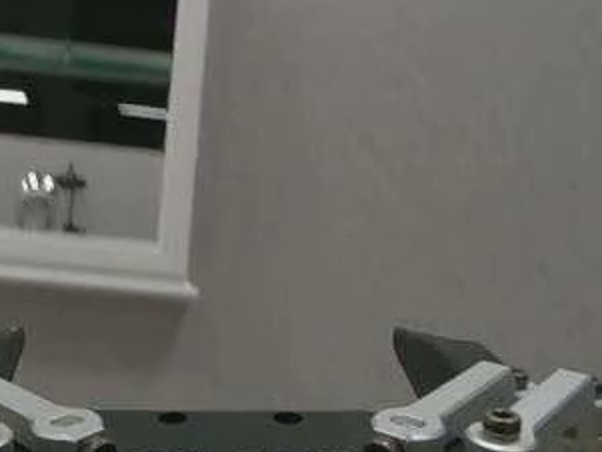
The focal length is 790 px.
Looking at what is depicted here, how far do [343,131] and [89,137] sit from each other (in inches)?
17.32

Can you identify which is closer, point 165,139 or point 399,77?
point 165,139

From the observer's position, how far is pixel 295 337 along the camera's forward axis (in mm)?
1297

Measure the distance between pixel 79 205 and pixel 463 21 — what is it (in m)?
0.769

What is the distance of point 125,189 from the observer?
3.874 feet

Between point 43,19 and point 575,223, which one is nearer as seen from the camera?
point 43,19

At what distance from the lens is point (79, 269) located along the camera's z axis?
3.691ft

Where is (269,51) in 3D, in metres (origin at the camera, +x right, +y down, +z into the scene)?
(-0.056, -0.306, 1.352)

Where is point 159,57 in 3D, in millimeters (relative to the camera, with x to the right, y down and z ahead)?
(-226, -270, 1215)

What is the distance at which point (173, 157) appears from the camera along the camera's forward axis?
117.4 cm

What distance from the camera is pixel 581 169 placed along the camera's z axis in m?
1.457

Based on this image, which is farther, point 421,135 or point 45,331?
point 421,135

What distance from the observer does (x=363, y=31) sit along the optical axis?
139.8cm

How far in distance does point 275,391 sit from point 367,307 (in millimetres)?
205

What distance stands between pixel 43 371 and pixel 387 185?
2.119ft

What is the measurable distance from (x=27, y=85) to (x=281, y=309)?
1.788 ft

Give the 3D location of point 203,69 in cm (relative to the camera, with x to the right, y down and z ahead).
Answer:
(-16.8, -27.0, 131.9)

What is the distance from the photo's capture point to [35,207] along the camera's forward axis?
3.766 ft

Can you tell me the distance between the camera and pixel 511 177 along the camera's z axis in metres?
1.424

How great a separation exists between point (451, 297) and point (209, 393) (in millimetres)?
434

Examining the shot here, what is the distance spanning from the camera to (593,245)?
1440 millimetres
